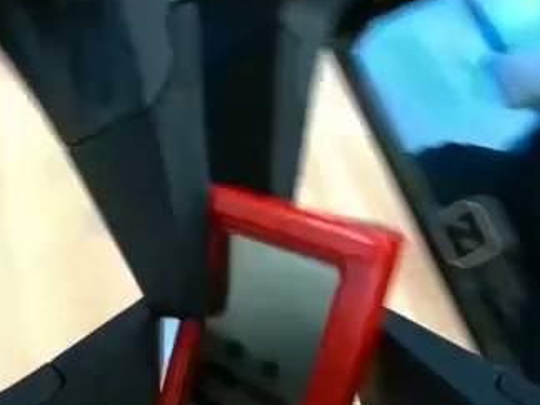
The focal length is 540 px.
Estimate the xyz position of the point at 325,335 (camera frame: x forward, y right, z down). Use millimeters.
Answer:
(82, 8, 20)

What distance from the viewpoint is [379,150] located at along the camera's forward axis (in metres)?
0.521

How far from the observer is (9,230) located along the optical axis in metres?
0.339

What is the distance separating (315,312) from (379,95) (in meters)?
0.503

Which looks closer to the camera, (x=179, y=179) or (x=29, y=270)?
(x=179, y=179)

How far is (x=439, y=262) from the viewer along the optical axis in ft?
1.553

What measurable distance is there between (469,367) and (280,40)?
65 millimetres

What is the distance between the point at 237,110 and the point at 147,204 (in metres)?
0.030

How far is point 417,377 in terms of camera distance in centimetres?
7.9

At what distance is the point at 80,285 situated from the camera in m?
0.340

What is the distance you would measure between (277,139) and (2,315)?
0.912 ft

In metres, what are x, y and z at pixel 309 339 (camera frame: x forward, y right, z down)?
(0.083, 0.006, 0.021)

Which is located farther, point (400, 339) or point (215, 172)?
point (215, 172)

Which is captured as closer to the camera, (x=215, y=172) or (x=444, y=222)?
(x=215, y=172)

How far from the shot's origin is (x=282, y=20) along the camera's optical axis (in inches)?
4.08

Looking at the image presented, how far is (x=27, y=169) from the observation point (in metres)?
0.367

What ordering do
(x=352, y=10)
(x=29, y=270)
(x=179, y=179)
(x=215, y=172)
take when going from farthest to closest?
(x=29, y=270) → (x=352, y=10) → (x=215, y=172) → (x=179, y=179)

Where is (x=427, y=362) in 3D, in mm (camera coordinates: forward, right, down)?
(78, 22, 23)

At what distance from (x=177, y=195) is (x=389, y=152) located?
1.489ft

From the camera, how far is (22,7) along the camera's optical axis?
9.1 cm

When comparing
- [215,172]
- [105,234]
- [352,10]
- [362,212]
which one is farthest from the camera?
[362,212]

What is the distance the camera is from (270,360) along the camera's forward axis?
8.6 cm

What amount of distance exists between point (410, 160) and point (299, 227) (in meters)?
0.461
